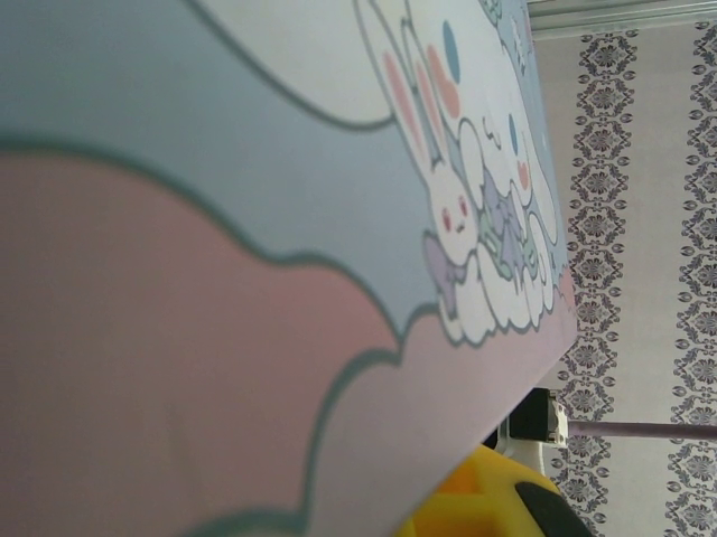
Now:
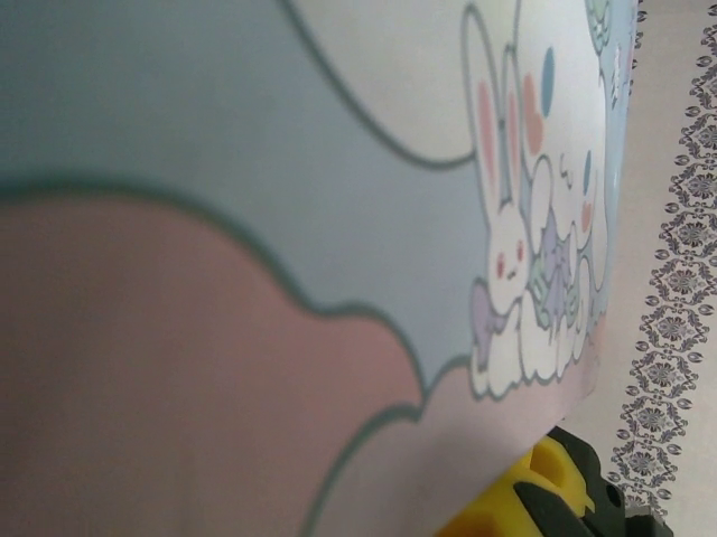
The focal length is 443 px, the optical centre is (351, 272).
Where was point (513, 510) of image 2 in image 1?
on the gripper
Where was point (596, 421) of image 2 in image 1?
hidden
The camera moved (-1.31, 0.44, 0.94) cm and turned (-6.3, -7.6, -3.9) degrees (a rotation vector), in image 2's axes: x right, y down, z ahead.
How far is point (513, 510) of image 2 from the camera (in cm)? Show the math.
Match in image 1: it moves with the camera, so can't triangulate
Estimated depth ≈ 5.7 cm
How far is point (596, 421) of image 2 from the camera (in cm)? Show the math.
Match in image 1: hidden, so can't triangulate
Estimated depth ≈ 58.6 cm
